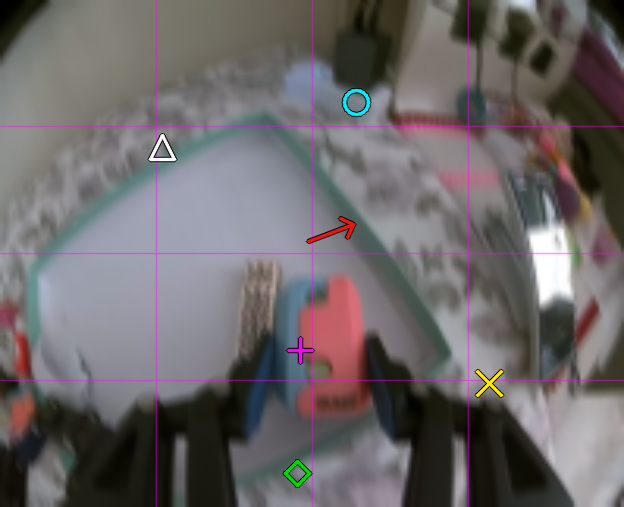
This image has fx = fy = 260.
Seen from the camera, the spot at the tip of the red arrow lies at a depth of 158 mm.
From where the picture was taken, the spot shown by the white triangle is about 216 mm away.
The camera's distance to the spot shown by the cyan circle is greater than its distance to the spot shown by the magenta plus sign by 115 mm.
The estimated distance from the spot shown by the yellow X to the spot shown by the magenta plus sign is 139 mm.
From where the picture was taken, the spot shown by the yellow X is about 127 mm away.
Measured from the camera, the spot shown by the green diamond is 108 mm away.
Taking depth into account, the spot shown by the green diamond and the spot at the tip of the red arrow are 159 mm apart.
